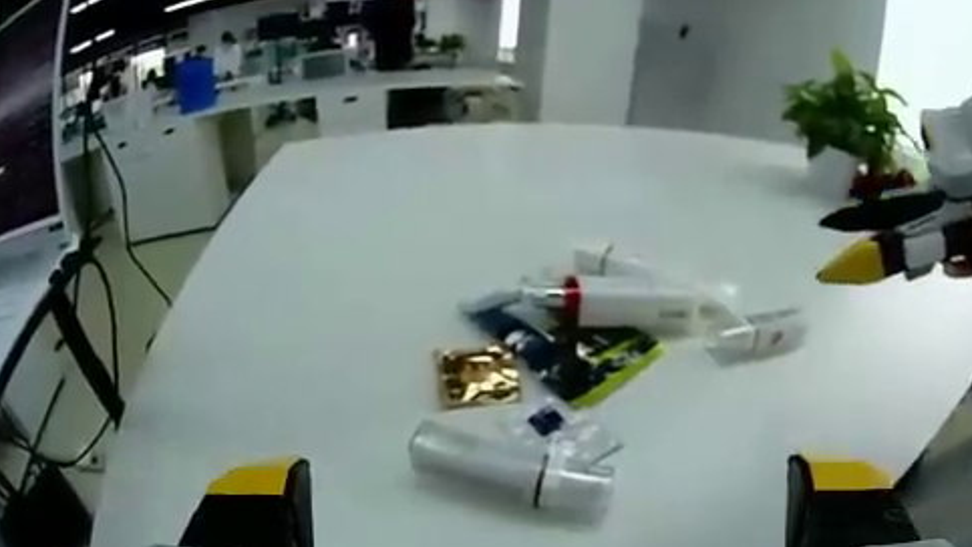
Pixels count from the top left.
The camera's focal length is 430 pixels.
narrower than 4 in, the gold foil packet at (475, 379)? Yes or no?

yes

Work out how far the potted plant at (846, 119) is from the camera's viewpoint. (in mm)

762 mm

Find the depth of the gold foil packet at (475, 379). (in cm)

31.9 cm

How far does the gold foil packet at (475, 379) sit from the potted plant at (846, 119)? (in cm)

101.2 cm

